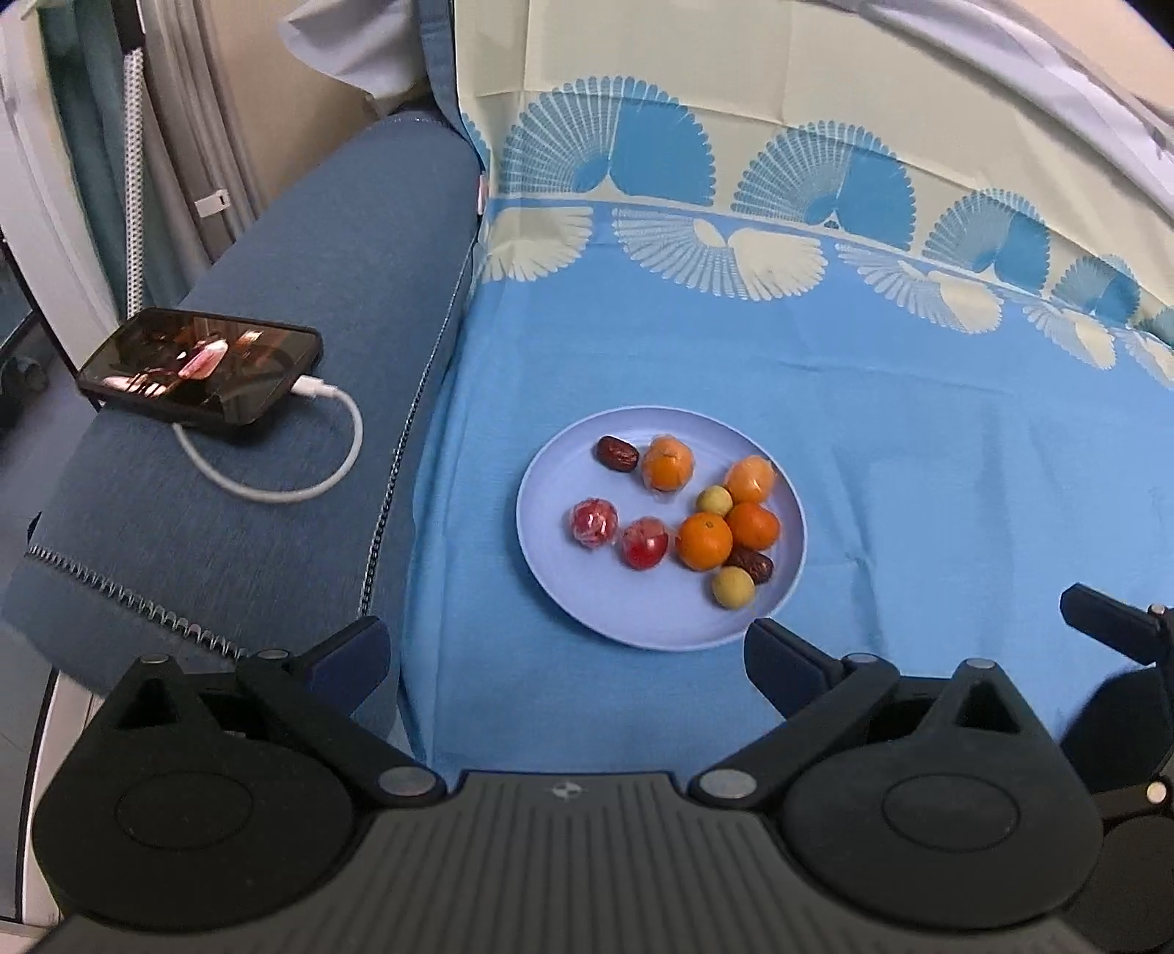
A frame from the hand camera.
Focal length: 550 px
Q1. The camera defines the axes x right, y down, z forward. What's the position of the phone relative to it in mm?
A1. (-190, -62, 237)

